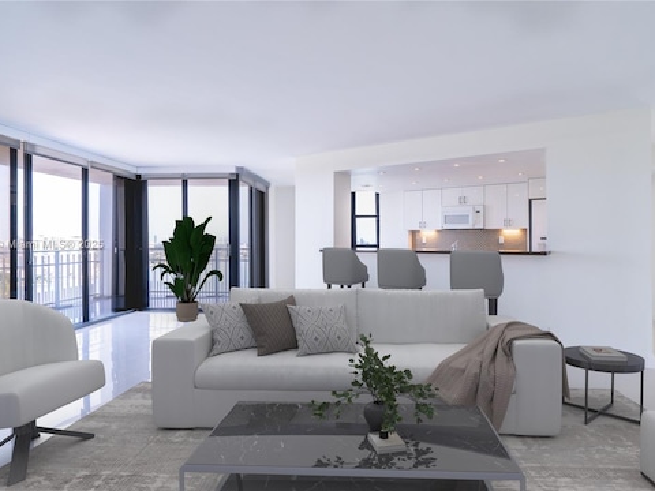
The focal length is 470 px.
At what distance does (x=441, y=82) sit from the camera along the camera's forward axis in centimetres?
410

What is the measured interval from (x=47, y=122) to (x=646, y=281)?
6849mm

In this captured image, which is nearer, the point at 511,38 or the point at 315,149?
the point at 511,38

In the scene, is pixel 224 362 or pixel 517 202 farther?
pixel 517 202

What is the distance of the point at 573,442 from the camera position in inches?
106

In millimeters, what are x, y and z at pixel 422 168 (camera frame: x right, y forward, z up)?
(1444, 7097, 1168)

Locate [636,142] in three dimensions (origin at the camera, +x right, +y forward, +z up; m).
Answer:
(3.27, 4.78, 1.09)

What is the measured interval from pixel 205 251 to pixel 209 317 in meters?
2.73

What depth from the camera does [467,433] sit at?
6.99ft

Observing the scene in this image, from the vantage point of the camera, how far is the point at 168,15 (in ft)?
9.84

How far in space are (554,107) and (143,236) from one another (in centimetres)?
717

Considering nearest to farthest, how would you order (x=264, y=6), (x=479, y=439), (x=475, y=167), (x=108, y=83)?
(x=479, y=439)
(x=264, y=6)
(x=108, y=83)
(x=475, y=167)

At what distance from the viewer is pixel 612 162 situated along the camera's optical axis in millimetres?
4920

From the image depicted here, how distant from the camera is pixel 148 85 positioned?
429 cm

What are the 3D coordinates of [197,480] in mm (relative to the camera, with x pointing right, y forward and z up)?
(-635, 2396, -1158)

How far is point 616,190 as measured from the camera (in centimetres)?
491

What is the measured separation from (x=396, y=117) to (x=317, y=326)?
3.00 meters

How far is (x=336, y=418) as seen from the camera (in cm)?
237

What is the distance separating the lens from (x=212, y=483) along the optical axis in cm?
236

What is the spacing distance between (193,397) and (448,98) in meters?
3.47

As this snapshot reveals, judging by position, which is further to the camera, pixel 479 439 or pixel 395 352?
pixel 395 352

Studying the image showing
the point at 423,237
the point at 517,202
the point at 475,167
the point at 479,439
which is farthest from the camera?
the point at 423,237

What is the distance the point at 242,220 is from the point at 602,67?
7.24m
